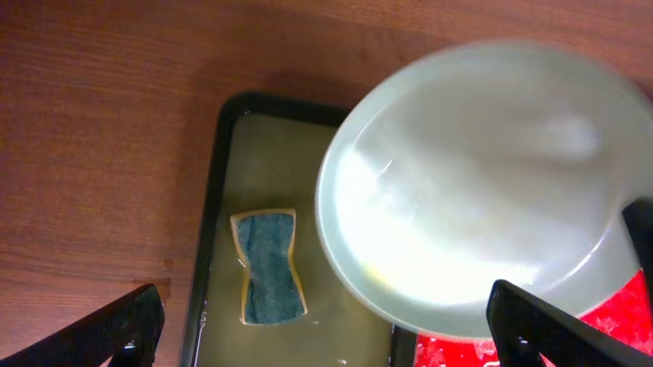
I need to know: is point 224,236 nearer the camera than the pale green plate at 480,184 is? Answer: No
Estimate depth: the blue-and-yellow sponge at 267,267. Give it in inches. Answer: 11 in
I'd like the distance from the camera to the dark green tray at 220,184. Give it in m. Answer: 0.29 m
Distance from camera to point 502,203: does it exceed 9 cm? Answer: Yes
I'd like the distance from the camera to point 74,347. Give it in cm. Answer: 6 cm
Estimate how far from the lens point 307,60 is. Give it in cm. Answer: 32 cm
